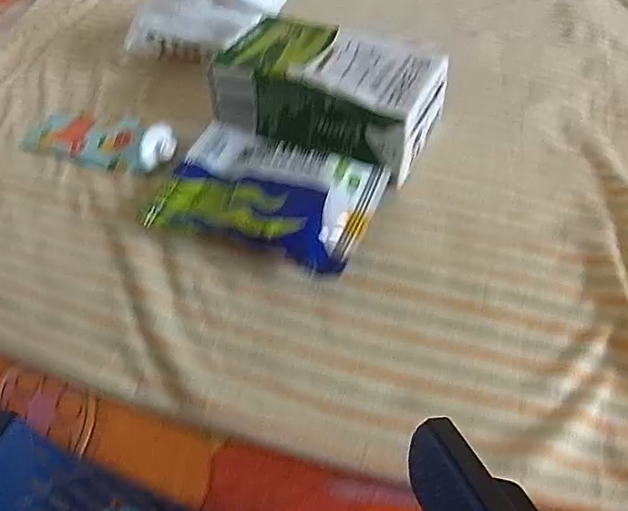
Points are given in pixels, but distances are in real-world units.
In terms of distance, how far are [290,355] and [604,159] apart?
0.666ft

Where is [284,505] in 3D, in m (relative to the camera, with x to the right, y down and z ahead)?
(-0.008, 0.090, 0.188)

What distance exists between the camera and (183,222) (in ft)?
0.81

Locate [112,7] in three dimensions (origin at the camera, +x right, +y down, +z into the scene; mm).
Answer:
(-158, -205, 406)

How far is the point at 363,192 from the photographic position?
0.25m

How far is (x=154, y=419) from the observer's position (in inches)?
8.20

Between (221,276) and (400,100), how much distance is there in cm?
11.2

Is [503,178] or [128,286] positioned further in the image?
[503,178]

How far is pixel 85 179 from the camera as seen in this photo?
0.920 feet

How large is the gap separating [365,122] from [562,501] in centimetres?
17.8

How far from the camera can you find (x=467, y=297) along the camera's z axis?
23.1cm

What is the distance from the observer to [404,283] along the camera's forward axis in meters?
0.24

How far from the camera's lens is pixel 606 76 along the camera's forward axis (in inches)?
12.82

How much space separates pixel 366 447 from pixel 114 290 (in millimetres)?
130

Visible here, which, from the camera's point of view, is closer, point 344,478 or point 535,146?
point 344,478

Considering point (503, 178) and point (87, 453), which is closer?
point (87, 453)

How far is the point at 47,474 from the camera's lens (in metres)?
0.31

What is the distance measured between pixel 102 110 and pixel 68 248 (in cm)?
10.6

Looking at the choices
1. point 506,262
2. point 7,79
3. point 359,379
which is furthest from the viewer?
point 7,79

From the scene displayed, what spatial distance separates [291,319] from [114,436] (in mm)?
86

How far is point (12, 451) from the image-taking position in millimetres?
88

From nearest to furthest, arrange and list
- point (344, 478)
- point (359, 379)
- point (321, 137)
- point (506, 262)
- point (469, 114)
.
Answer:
point (344, 478) → point (359, 379) → point (506, 262) → point (321, 137) → point (469, 114)

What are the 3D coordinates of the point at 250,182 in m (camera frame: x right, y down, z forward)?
(-0.028, -0.033, 0.251)
